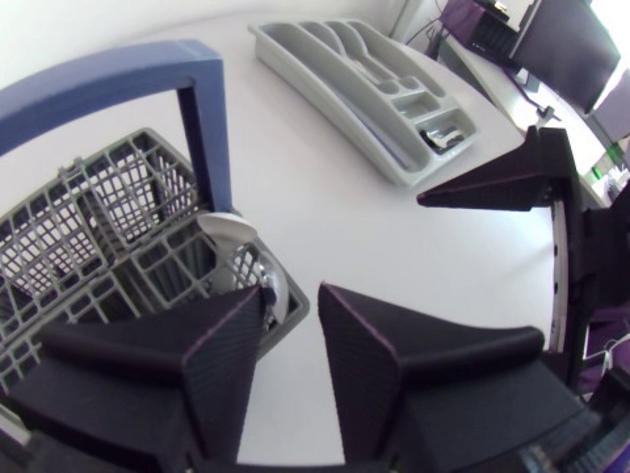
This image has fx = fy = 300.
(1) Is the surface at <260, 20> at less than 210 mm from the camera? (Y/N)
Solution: N
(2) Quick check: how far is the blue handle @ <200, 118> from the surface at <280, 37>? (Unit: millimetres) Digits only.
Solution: 467
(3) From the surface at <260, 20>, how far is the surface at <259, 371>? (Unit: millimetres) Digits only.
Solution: 654
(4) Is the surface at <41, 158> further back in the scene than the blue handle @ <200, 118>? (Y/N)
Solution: Y
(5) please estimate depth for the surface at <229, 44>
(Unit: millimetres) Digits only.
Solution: 434
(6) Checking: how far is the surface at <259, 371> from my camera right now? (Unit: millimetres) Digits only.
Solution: 222
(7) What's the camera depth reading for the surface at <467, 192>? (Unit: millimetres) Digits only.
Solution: 146
